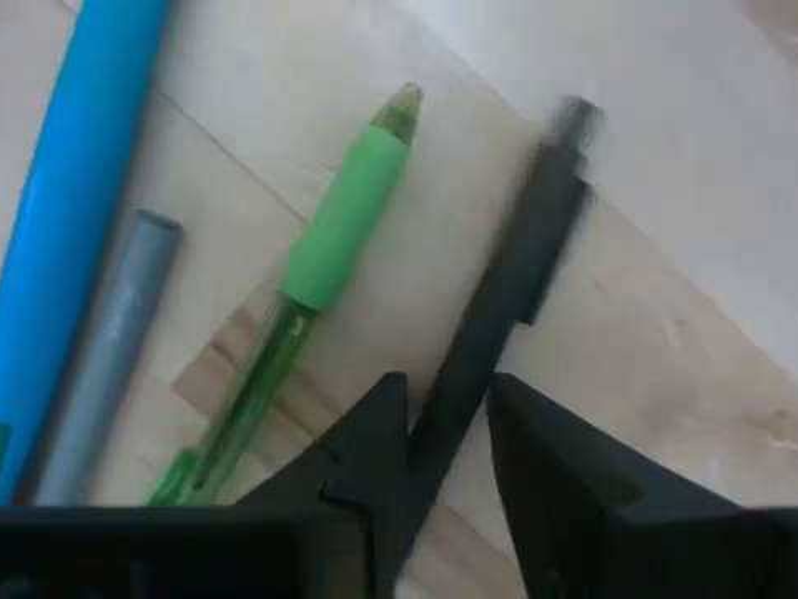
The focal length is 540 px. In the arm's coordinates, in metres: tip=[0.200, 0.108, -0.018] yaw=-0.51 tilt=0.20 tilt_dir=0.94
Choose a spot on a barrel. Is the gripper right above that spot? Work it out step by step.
Barrel: pixel (449, 400)
Where the gripper would land: (451, 395)
Gap right in the image ≈ -0.001 m
Gap up in the image ≈ 0.000 m
Image right, in the arm's axes = (cos(yaw), sin(yaw)) = (cos(-0.51), sin(-0.51)) = (0.873, -0.488)
Image up, in the arm's axes = (-sin(yaw), cos(yaw)) = (0.488, 0.873)
Move = gap right · image right + gap up · image up = -0.001 · (0.873, -0.488) + 0.000 · (0.488, 0.873) = (-0.001, 0.000) m
Goal = tip + move = (0.200, 0.108) + (-0.001, 0.000) = (0.199, 0.108) m
Distance to move = √((-0.001)² + 0.000²) = 0.001 m
Lined up (within 0.02 m)? 0.001 < 0.02, so yes
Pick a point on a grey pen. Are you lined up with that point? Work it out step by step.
Grey pen: pixel (115, 348)
Where the gripper would land: (451, 395)
Gap right in the image ≈ -0.066 m
Gap up in the image ≈ 0.010 m
Image right, in the arm's axes = (cos(yaw), sin(yaw)) = (cos(-0.51), sin(-0.51)) = (0.873, -0.488)
Image up, in the arm's axes = (-sin(yaw), cos(yaw)) = (0.488, 0.873)
Move = gap right · image right + gap up · image up = -0.066 · (0.873, -0.488) + 0.010 · (0.488, 0.873) = (-0.053, 0.041) m
Goal = tip + move = (0.200, 0.108) + (-0.053, 0.041) = (0.147, 0.149) m
Distance to move = √((-0.053)² + 0.041²) = 0.067 m
Lined up (within 0.02 m)? 0.067 ≥ 0.02, so no
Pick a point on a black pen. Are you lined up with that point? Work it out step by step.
Black pen: pixel (521, 250)
Where the gripper would land: (451, 395)
Gap right in the image ≈ 0.013 m
Gap up in the image ≈ 0.029 m
Image right, in the arm's axes = (cos(yaw), sin(yaw)) = (cos(-0.51), sin(-0.51)) = (0.873, -0.488)
Image up, in the arm's axes = (-sin(yaw), cos(yaw)) = (0.488, 0.873)
Move = gap right · image right + gap up · image up = 0.013 · (0.873, -0.488) + 0.029 · (0.488, 0.873) = (0.026, 0.019) m
Goal = tip + move = (0.200, 0.108) + (0.026, 0.019) = (0.226, 0.127) m
Distance to move = √(0.026² + 0.019²) = 0.032 m
Lined up (within 0.02 m)? 0.032 ≥ 0.02, so no
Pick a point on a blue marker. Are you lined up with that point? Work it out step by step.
Blue marker: pixel (64, 217)
Where the gripper would land: (451, 395)
Gap right in the image ≈ -0.070 m
Gap up in the image ≈ 0.035 m
Image right, in the arm's axes = (cos(yaw), sin(yaw)) = (cos(-0.51), sin(-0.51)) = (0.873, -0.488)
Image up, in the arm's axes = (-sin(yaw), cos(yaw)) = (0.488, 0.873)
Move = gap right · image right + gap up · image up = -0.070 · (0.873, -0.488) + 0.035 · (0.488, 0.873) = (-0.044, 0.065) m
Goal = tip + move = (0.200, 0.108) + (-0.044, 0.065) = (0.156, 0.173) m
Distance to move = √((-0.044)² + 0.065²) = 0.078 m
Lined up (within 0.02 m)? 0.078 ≥ 0.02, so no
